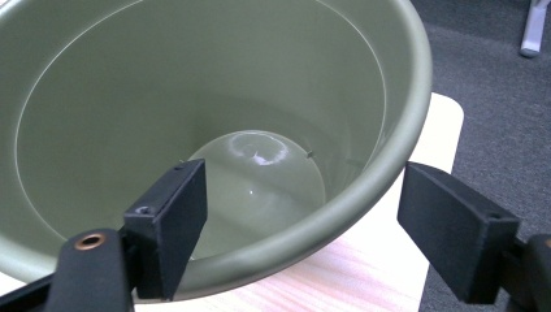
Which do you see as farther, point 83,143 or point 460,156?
point 460,156

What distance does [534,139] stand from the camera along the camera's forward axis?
42.63 inches

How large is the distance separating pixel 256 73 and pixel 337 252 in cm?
18.2

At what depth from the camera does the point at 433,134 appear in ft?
1.09

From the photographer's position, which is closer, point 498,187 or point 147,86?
point 147,86

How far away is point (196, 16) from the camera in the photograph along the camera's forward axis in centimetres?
21.1

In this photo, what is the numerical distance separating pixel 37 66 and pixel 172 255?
0.17 meters

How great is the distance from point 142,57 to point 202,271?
18.8cm

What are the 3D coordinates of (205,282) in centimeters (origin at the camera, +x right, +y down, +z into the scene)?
(-1.8, 3.4, 7.5)

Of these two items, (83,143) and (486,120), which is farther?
(486,120)

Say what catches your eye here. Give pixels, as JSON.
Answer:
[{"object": "bucket", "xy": [260, 98]}]

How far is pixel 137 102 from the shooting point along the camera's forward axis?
21.8 centimetres

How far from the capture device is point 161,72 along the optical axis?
0.22 metres

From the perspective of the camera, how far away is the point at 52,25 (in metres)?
0.17

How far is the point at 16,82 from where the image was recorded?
6.30 inches

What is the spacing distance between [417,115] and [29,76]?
0.21 m

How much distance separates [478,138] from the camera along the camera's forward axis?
110.4 cm

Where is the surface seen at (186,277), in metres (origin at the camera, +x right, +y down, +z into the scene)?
(-0.024, 0.033, 0.076)
